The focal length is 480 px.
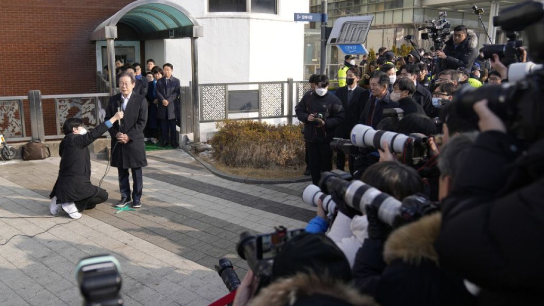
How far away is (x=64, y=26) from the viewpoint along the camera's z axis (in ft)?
45.3

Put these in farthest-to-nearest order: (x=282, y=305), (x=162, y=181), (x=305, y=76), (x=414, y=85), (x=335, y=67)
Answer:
(x=335, y=67)
(x=305, y=76)
(x=162, y=181)
(x=414, y=85)
(x=282, y=305)

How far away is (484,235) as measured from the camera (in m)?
1.41

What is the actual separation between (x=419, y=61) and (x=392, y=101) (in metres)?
5.13

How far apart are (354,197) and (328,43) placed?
787 centimetres

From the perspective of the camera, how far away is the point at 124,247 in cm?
551

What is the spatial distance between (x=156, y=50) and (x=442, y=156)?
1282 centimetres

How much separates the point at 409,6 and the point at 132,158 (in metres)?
28.3

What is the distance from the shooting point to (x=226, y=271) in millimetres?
3189

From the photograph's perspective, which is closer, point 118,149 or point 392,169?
point 392,169

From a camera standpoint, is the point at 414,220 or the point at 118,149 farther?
the point at 118,149

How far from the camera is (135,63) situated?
1177 centimetres

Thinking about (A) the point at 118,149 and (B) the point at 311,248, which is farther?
(A) the point at 118,149

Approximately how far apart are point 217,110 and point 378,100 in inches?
223

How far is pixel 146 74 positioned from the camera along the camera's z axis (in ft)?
39.9

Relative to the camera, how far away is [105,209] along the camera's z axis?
692cm

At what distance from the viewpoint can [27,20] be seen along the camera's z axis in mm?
13430

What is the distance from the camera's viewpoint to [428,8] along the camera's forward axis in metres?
29.9

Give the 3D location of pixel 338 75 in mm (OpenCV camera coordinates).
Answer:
(1709, -1995, 12273)

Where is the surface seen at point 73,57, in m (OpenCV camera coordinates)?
(-5.85, -2.81, 14.12)

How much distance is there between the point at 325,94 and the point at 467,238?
6.18 meters

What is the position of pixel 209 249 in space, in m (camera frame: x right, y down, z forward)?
(-0.71, 1.10, 5.48)

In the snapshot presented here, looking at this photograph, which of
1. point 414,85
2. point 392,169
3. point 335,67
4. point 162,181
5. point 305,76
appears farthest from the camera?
point 335,67
